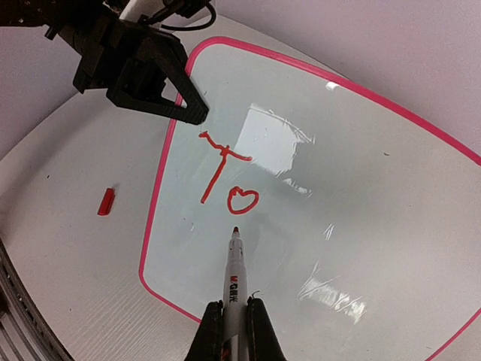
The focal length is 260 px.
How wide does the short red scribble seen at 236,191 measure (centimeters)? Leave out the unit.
2.5
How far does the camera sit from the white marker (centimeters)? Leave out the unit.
7.6
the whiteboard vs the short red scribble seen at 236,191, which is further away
short red scribble
